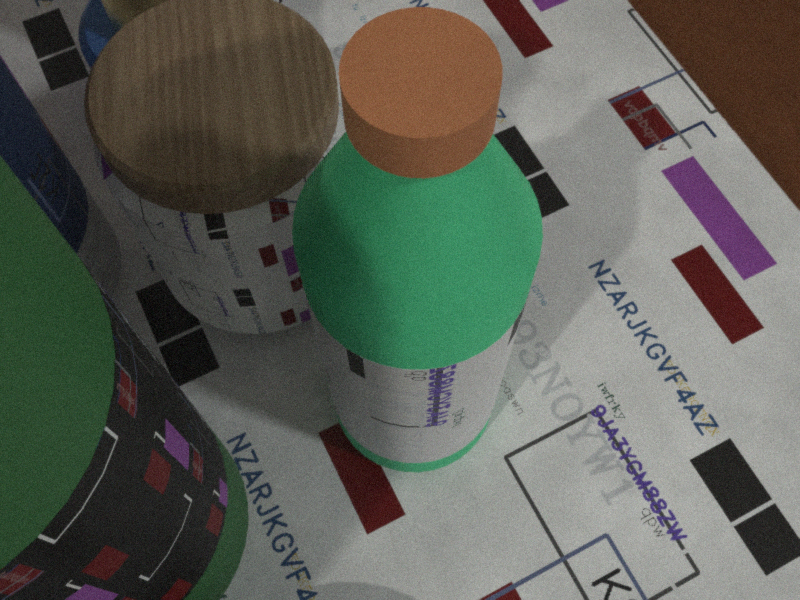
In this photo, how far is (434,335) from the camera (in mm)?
193

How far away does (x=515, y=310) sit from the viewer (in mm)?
207

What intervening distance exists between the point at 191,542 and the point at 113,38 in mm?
156

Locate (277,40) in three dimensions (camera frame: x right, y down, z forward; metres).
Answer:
(-0.038, -0.081, 0.264)

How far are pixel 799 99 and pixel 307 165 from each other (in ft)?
4.97

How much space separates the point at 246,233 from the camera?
0.26m

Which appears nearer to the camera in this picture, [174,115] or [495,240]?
[495,240]

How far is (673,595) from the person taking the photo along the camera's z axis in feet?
0.97

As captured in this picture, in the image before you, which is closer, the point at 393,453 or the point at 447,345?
the point at 447,345

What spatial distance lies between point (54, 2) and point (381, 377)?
300 millimetres

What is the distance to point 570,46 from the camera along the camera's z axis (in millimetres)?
397

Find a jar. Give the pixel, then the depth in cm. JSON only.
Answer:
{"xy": [217, 149], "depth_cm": 24.8}

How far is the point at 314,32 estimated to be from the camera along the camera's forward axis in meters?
0.27

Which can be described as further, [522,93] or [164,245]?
[522,93]

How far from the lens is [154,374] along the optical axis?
0.662 feet

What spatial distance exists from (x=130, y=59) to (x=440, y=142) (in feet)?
0.50

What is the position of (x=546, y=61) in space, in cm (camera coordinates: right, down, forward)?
(6.8, -11.1, 39.4)

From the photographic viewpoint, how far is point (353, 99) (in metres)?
0.15
